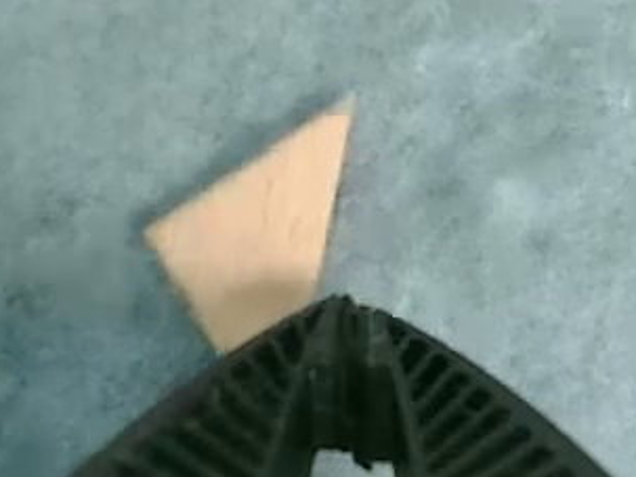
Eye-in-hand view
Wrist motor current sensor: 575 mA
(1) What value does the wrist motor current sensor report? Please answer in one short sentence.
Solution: The wrist motor current sensor reports 575 mA.
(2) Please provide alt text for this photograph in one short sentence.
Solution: A dark ribbed gripper is positioned over a pointed, tan wooden piece on a mottled blue-grey surface.
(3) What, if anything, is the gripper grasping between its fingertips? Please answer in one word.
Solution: Nothing
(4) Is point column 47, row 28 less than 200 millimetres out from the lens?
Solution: yes
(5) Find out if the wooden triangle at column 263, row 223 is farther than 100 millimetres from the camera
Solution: yes
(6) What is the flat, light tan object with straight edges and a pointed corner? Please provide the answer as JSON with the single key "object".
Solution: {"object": "wooden piece"}
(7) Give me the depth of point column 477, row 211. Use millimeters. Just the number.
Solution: 139
